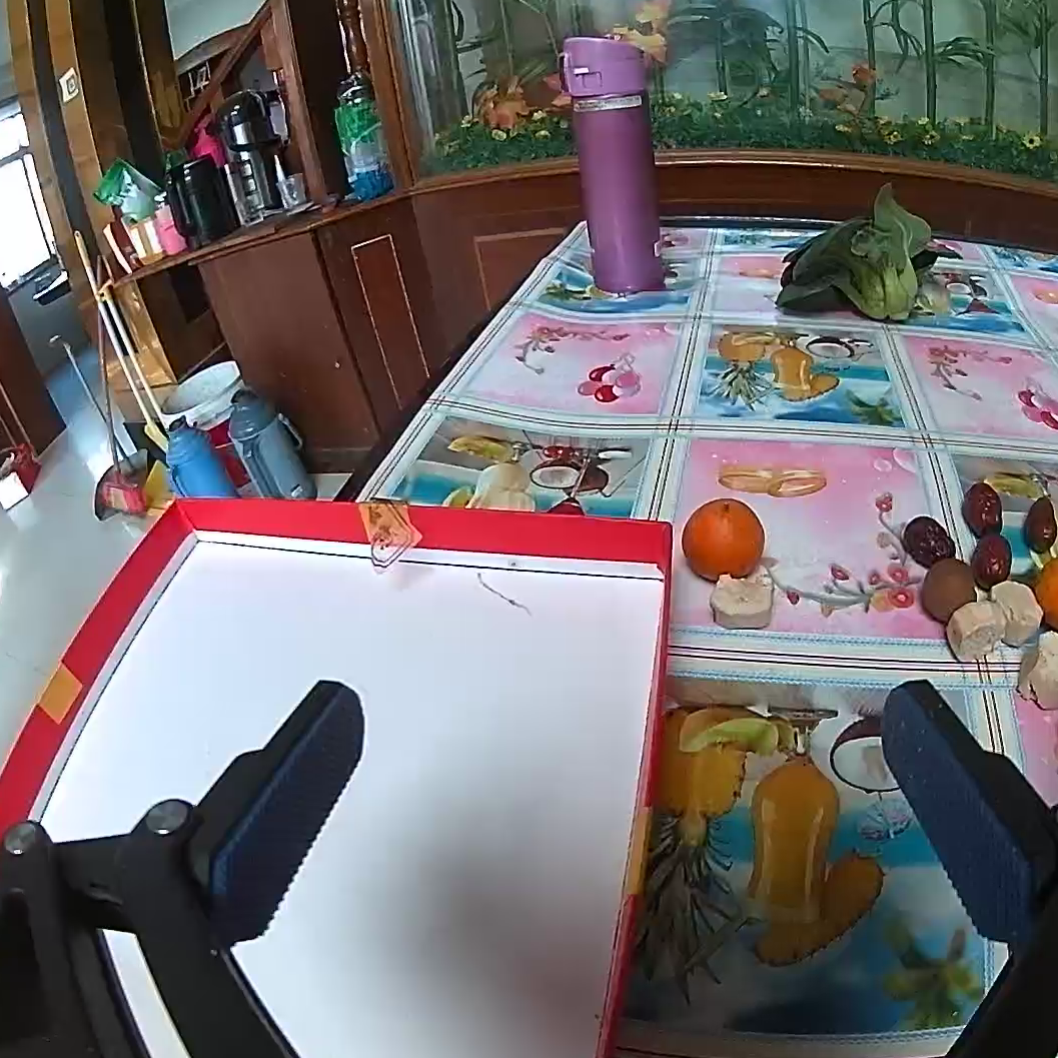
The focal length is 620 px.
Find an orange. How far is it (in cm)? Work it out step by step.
Position in the image: (724, 537)
Opposite edges: (717, 500), (728, 575)
Size in the image = √((728 - 717)² + (575 - 500)²) = 76 px
Physical size ≈ 3.1 cm
Distance = focal length × physical size / size in the image = 620 × 3.1 / 76 = 25.3 cm
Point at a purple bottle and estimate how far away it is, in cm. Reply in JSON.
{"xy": [607, 76], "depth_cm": 38.2}
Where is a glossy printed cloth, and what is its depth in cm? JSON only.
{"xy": [807, 962], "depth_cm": 13.8}
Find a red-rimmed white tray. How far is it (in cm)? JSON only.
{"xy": [439, 962], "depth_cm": 13.9}
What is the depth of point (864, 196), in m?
1.101
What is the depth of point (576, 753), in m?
0.195
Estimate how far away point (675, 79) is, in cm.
109.6
